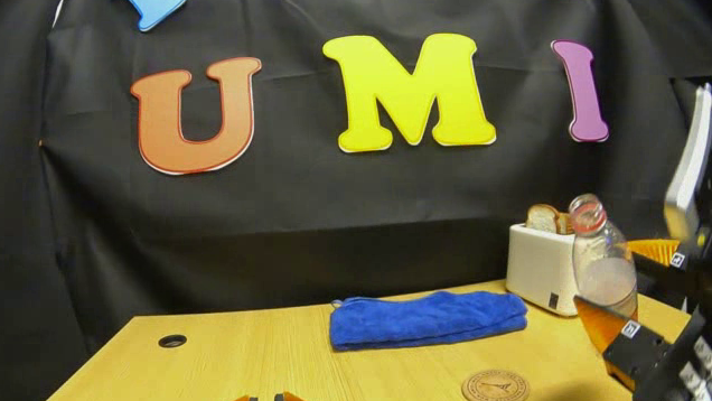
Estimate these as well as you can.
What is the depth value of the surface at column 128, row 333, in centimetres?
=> 52.3
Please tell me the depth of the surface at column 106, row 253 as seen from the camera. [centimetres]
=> 64.3
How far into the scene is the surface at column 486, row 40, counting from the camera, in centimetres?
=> 72.0
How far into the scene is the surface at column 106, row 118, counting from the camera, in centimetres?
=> 65.3
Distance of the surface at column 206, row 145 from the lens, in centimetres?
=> 67.8
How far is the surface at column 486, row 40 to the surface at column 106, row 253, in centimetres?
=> 102.7
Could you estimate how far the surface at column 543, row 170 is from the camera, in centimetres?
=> 72.9
